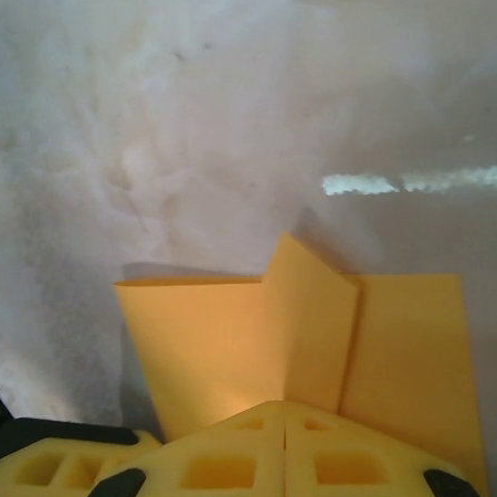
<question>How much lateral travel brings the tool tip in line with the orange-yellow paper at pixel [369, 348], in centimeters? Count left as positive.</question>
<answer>-1.3</answer>
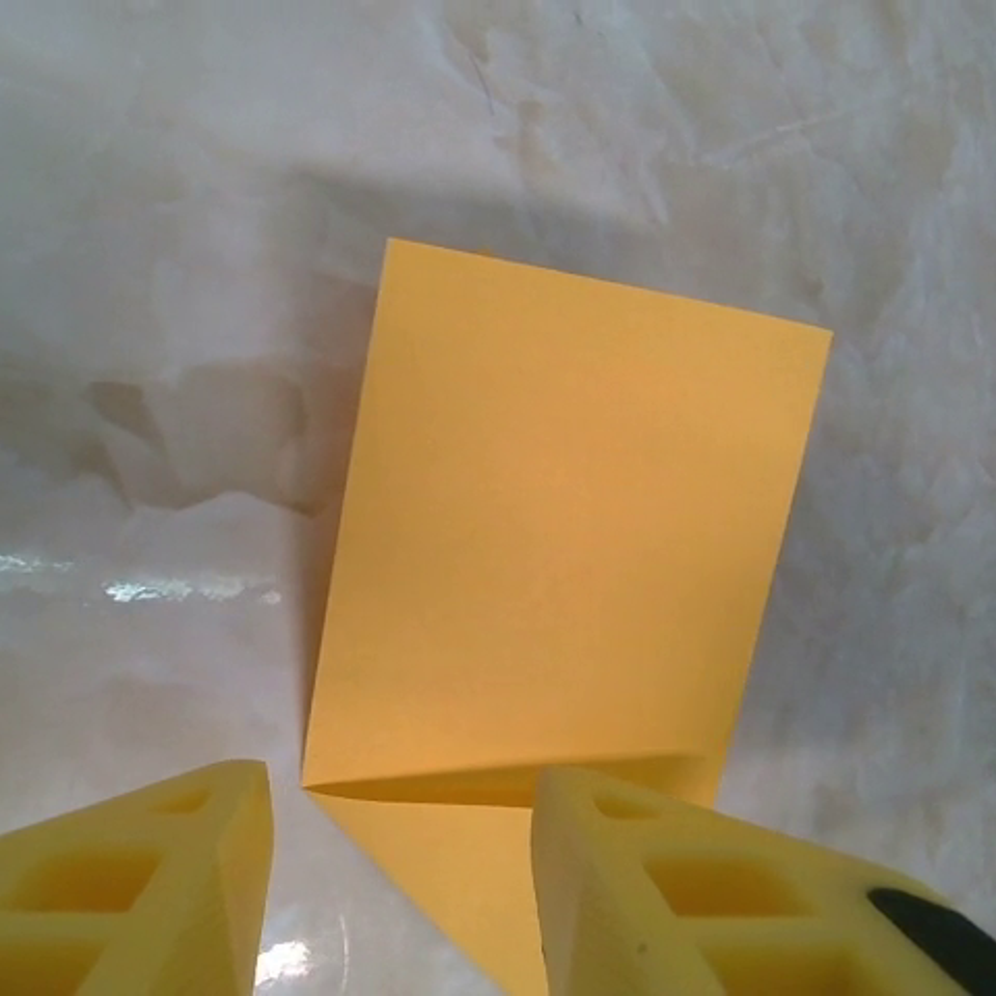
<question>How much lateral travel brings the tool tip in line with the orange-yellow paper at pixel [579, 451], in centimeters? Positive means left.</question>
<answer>-3.1</answer>
